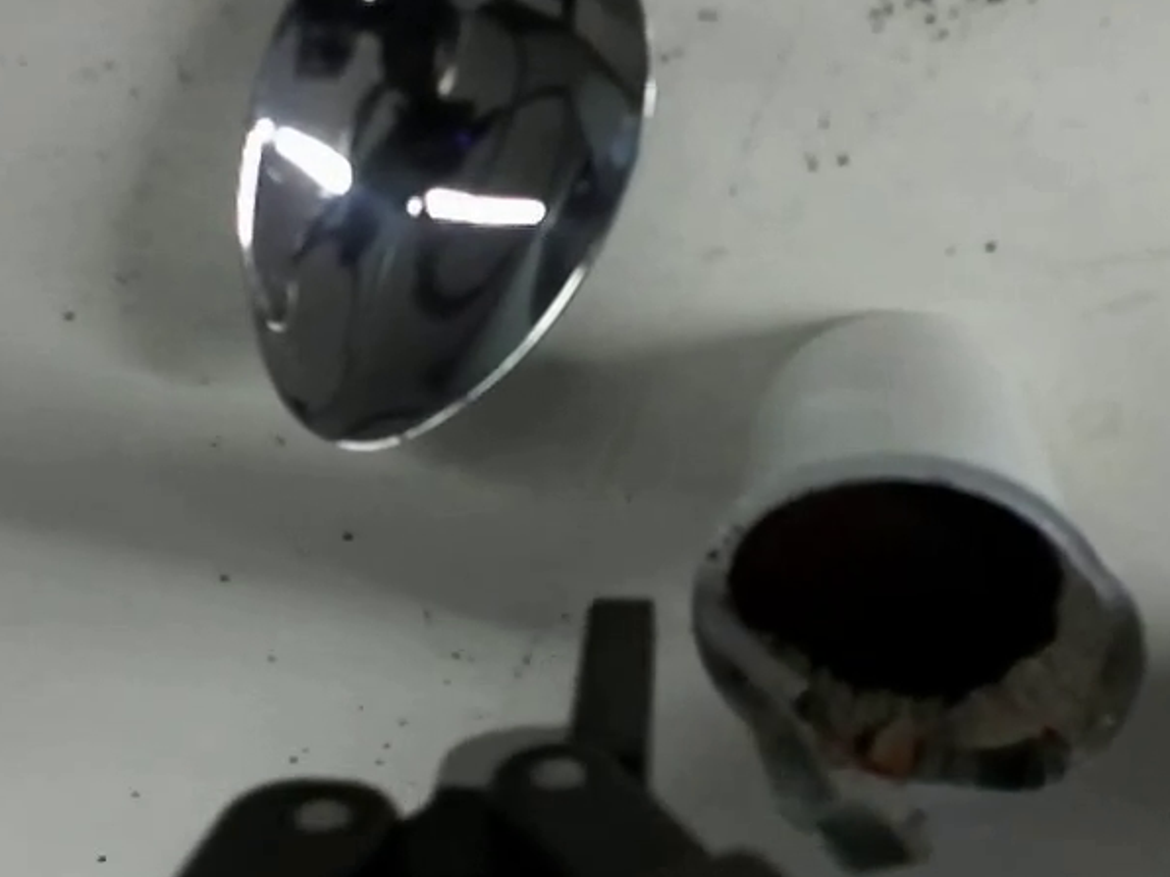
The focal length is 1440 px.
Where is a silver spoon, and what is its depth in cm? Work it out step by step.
Location: (450, 87)
Edges: (263, 62), (619, 199)
Span in pixels = sqrt((619 - 263)**2 + (199 - 62)**2) = 381 px
Physical span ~ 3.9 cm
Depth = focal length * physical span / span in pixels = 1440 * 3.9 / 381 = 14.7 cm
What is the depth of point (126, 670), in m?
0.226
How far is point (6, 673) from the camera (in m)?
0.227
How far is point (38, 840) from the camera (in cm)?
25.0
